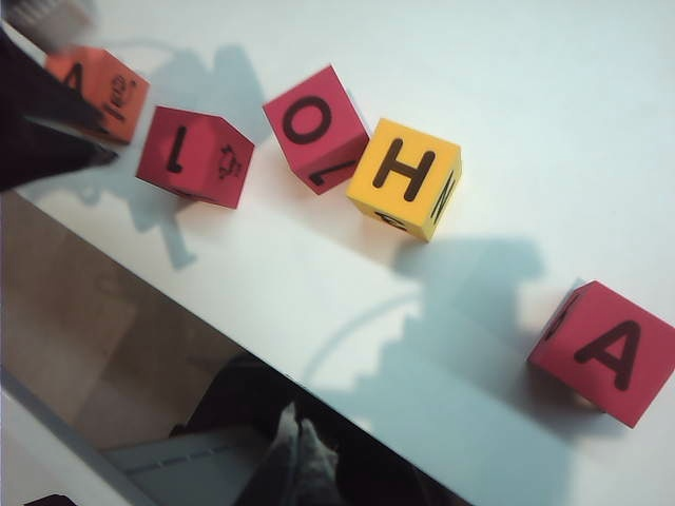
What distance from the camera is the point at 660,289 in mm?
275

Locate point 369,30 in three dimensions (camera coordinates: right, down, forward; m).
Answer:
(0.019, -0.159, 0.345)

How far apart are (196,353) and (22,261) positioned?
1.964 feet

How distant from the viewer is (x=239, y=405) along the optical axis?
0.971m

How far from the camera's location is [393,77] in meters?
0.335

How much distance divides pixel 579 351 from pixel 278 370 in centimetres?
18.6

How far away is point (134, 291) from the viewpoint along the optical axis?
48.01 inches

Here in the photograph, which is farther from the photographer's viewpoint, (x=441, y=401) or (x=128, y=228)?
(x=128, y=228)

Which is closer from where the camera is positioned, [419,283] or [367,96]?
[419,283]

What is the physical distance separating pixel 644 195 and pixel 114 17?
425mm

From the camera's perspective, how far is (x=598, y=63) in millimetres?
301

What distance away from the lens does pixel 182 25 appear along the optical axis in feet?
1.271

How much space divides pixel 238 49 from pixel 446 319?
0.256m

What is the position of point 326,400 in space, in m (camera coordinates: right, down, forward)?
(-0.011, 0.097, 0.314)

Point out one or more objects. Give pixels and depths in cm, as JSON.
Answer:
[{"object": "orange block", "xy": [101, 84], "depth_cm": 34.5}]

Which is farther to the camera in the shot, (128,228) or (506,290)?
(128,228)

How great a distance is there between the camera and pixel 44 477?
36.3cm

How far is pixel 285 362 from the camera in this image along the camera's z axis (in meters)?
0.325
